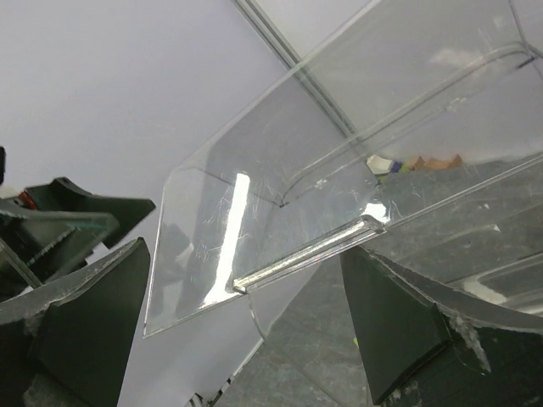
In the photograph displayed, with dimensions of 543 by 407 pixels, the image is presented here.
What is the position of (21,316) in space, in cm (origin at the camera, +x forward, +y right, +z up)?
(6.9, -5.0, -2.3)

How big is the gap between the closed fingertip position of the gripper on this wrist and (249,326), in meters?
0.784

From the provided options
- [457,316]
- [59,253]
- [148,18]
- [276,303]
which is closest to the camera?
[457,316]

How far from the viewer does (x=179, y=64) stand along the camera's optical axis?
77.5cm

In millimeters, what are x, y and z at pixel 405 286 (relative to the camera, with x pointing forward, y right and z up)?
(95, 34, -21)

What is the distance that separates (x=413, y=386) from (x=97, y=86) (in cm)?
77.4

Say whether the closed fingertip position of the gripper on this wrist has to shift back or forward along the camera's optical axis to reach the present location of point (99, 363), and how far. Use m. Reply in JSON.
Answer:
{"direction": "back", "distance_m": 0.052}

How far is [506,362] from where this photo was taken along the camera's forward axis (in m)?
0.057

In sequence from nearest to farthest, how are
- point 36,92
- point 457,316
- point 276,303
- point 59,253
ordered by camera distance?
point 457,316 → point 59,253 → point 36,92 → point 276,303

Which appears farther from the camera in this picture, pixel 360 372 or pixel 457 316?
pixel 360 372

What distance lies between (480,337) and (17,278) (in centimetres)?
40.0

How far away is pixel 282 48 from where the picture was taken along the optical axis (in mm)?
858

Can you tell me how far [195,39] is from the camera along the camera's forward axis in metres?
0.788

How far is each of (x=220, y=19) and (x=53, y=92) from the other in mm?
388

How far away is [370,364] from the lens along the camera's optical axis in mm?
116

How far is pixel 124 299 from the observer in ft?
0.378

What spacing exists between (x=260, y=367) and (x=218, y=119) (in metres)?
0.535

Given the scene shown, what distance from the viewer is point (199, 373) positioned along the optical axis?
82.9cm

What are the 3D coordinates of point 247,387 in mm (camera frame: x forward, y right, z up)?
(722, -49, -365)

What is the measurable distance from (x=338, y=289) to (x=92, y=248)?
21.78 inches

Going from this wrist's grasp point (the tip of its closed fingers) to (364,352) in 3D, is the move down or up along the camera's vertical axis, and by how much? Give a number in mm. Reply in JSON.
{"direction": "down", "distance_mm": 32}

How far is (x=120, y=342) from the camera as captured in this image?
11.2cm

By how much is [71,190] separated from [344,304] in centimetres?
52.0

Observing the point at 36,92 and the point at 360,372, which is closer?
the point at 360,372

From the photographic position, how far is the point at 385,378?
10.5 cm

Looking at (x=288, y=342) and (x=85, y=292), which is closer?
(x=85, y=292)

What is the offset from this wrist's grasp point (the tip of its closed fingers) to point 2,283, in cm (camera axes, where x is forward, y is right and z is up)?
(19.0, -25.2, -6.1)
